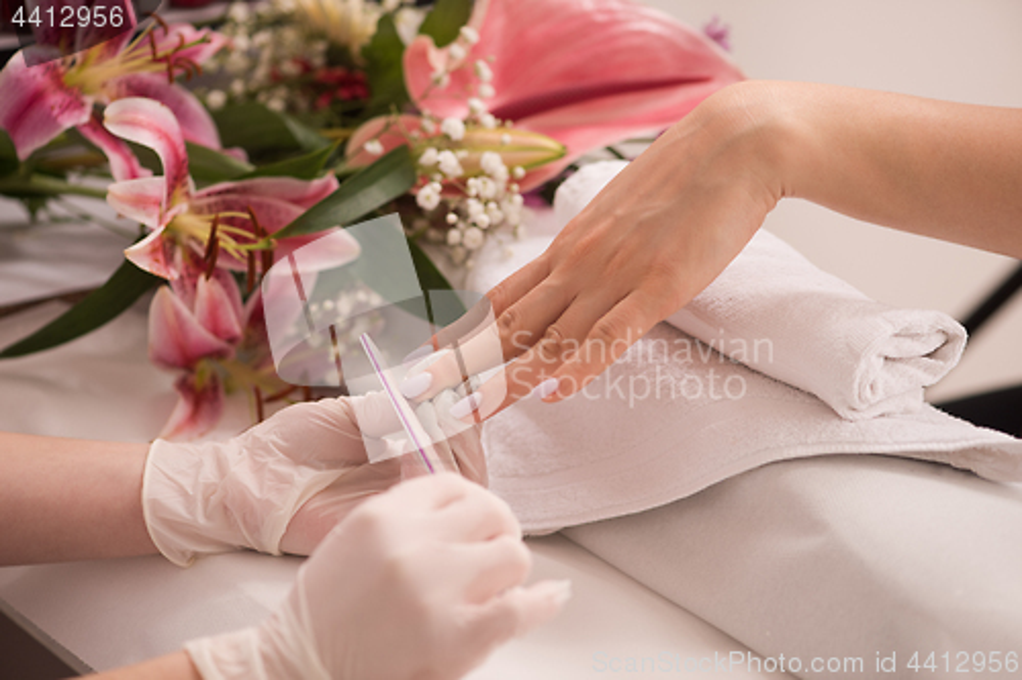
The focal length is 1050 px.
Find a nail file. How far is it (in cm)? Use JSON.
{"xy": [399, 403], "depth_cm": 51.1}
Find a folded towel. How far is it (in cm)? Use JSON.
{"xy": [804, 321], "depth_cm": 54.3}
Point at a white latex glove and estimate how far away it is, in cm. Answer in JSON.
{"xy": [274, 478], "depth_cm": 56.1}
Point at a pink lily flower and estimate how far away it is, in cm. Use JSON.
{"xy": [209, 207], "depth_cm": 63.4}
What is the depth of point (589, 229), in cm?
59.0
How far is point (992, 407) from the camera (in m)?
0.834
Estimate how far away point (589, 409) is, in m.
0.604
